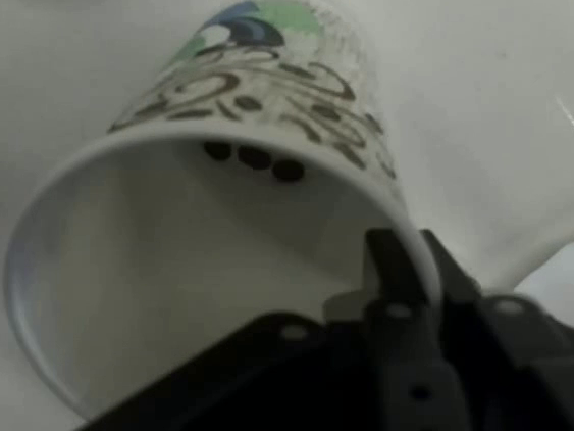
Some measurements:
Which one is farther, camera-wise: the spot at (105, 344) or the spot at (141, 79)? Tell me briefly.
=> the spot at (141, 79)
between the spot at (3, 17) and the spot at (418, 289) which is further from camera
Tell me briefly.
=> I'd go with the spot at (3, 17).
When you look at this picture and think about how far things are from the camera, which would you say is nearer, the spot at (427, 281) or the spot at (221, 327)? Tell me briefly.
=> The spot at (427, 281) is the nearer one.
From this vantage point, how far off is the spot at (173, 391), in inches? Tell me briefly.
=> Estimated at 4.1in.
